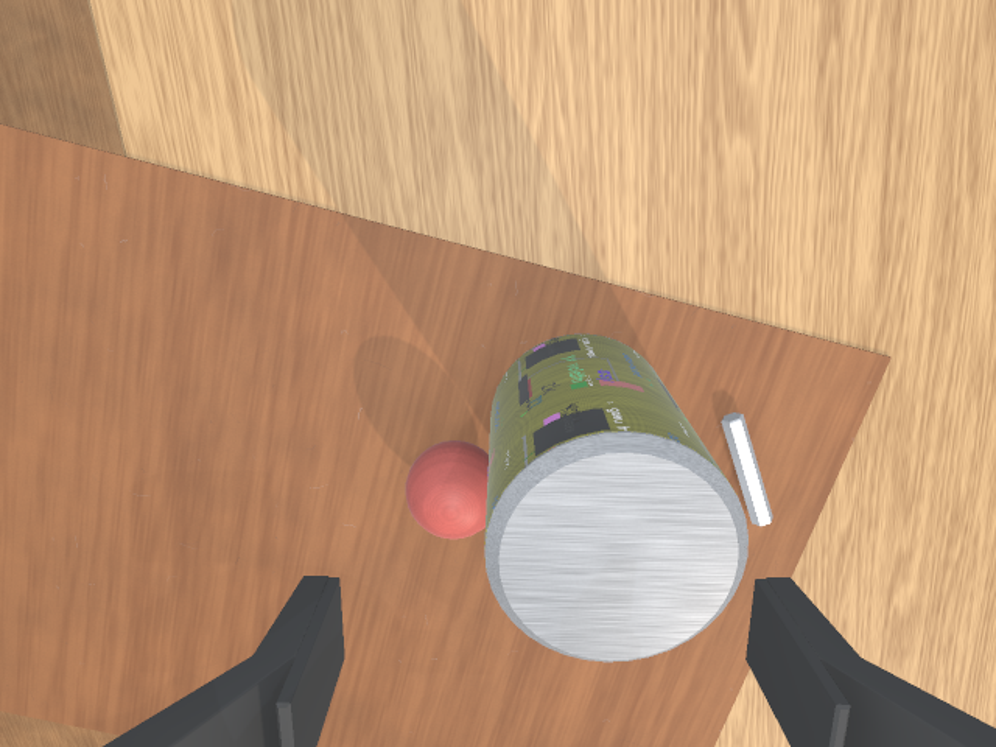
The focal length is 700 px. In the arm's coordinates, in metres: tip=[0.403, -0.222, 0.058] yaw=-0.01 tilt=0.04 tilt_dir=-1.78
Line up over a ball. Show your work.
Ball: pixel (448, 489)
Going straight down, the gripper lands at: (534, 490)
Error right in the image ≈ -0.029 m
Error up in the image ≈ -0.037 m
Image right, in the arm's axes = (cos(yaw), sin(yaw)) = (cos(-0.01), sin(-0.01)) = (1.000, -0.010)
Image up, in the arm's axes = (-sin(yaw), cos(yaw)) = (0.010, 1.000)
Move = error right × image right + error up × image up = -0.029 × (1.000, -0.010) + (-0.037) × (0.010, 1.000) = (-0.029, -0.037) m
Target = tip + move = (0.403, -0.222) + (-0.029, -0.037) = (0.374, -0.259) m
Length of the move = √((-0.029)² + (-0.037)²) = 0.047 m
Lined up before the move (within 0.02 m)? 0.047 ≥ 0.02, so no
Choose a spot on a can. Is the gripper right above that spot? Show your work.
Can: pixel (604, 506)
Going straight down, the gripper lands at: (534, 490)
Error right in the image ≈ 0.019 m
Error up in the image ≈ -0.004 m
Image right, in the arm's axes = (cos(yaw), sin(yaw)) = (cos(-0.01), sin(-0.01)) = (1.000, -0.010)
Image up, in the arm's axes = (-sin(yaw), cos(yaw)) = (0.010, 1.000)
Move = error right × image right + error up × image up = 0.019 × (1.000, -0.010) + (-0.004) × (0.010, 1.000) = (0.019, -0.004) m
Target = tip + move = (0.403, -0.222) + (0.019, -0.004) = (0.422, -0.226) m
Length of the move = √(0.019² + (-0.004)²) = 0.019 m
Lined up (within 0.02 m)? 0.019 < 0.02, so yes
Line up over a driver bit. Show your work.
Driver bit: pixel (747, 469)
Going straight down, the gripper lands at: (534, 490)
Error right in the image ≈ 0.095 m
Error up in the image ≈ -0.041 m (measured in the arm's xy plane; from this camera angle, the point appears above the landing spot)
Image right, in the arm's axes = (cos(yaw), sin(yaw)) = (cos(-0.01), sin(-0.01)) = (1.000, -0.010)
Image up, in the arm's axes = (-sin(yaw), cos(yaw)) = (0.010, 1.000)
Move = error right × image right + error up × image up = 0.095 × (1.000, -0.010) + (-0.041) × (0.010, 1.000) = (0.095, -0.042) m
Target = tip + move = (0.403, -0.222) + (0.095, -0.042) = (0.498, -0.264) m
Length of the move = √(0.095² + (-0.042)²) = 0.104 m
Lined up before the move (within 0.02 m)? 0.104 ≥ 0.02, so no
